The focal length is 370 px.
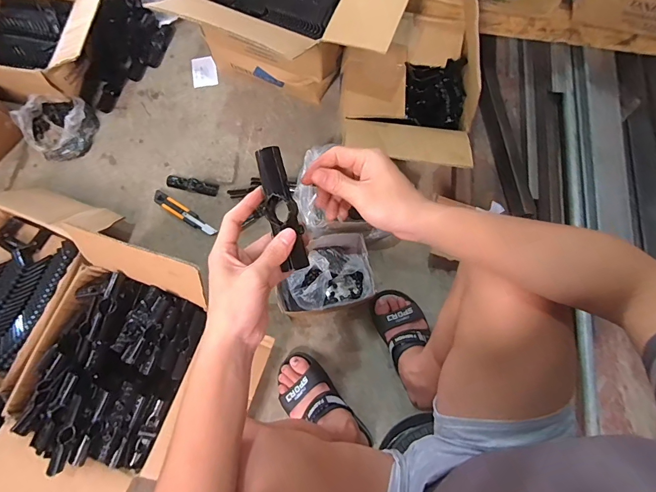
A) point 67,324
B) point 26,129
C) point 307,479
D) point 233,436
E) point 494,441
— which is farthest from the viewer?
point 26,129

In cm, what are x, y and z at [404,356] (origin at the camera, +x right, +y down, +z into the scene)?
(15.5, 22.4, 75.5)

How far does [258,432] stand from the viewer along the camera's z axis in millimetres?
412

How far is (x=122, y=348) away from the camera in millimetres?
687

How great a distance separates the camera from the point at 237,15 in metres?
0.704

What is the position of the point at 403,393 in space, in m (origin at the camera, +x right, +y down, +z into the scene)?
(0.162, 0.319, 0.806)

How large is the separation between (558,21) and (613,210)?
45.9 cm

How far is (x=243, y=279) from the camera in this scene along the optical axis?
1.149ft

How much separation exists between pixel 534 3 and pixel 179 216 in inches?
37.23

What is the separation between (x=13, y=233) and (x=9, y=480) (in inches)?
20.02

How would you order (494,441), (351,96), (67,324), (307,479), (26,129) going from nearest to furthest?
(307,479) → (494,441) → (67,324) → (351,96) → (26,129)

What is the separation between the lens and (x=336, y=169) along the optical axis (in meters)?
0.405

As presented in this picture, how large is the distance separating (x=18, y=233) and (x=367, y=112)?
2.756ft

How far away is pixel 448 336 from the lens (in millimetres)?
556

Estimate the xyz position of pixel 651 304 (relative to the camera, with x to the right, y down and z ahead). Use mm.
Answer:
(296, 53, 341)

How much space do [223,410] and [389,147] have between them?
1.910ft

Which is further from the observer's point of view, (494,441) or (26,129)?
(26,129)

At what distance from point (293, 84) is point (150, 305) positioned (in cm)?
61.1

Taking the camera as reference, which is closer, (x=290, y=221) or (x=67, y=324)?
(x=290, y=221)

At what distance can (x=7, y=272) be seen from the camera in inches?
32.42

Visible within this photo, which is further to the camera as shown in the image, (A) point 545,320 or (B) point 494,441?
(B) point 494,441

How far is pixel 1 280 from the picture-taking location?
0.819 m

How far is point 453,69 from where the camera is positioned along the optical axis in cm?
85.8
